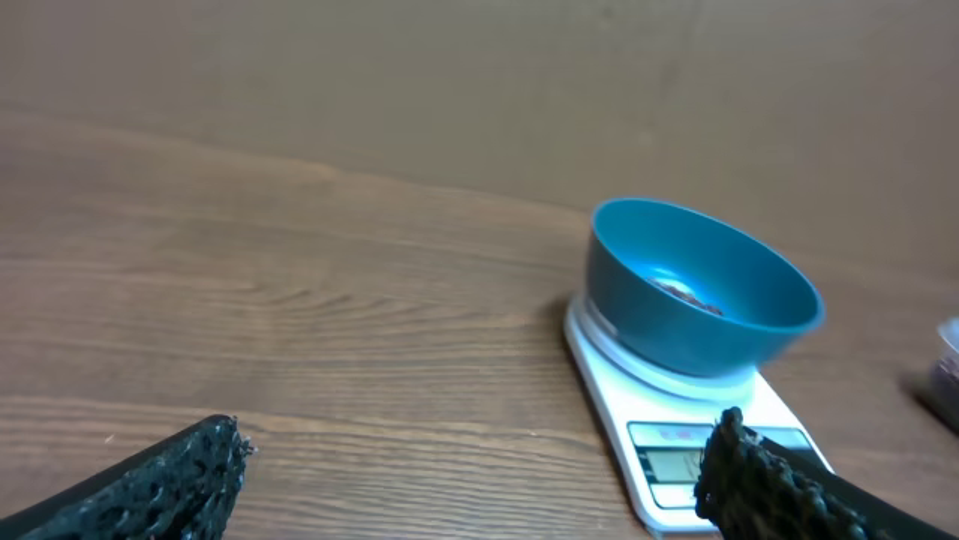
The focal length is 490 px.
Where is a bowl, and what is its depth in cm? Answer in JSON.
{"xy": [667, 254], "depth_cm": 43.3}
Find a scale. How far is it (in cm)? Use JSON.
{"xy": [661, 405], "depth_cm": 32.8}
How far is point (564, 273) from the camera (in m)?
0.493
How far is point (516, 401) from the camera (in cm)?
33.2
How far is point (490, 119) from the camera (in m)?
0.577
